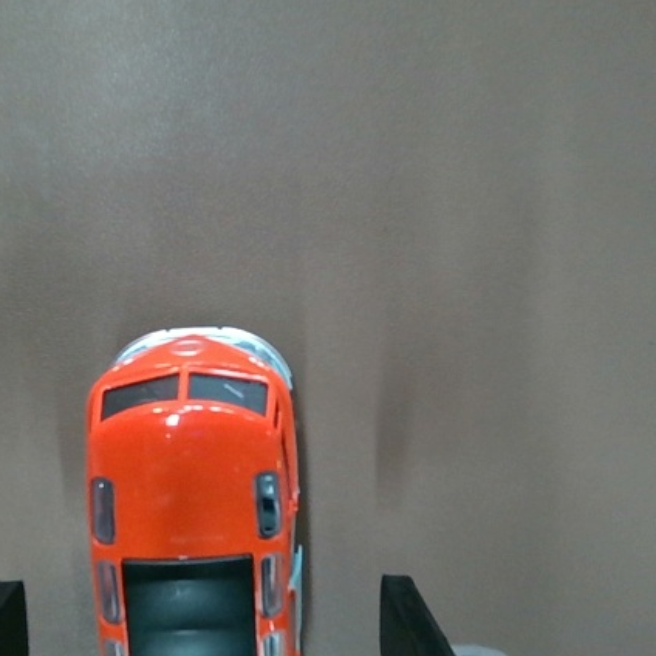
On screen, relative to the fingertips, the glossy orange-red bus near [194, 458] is higher.
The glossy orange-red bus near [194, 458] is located 6.0cm from the end effector's fingertips.
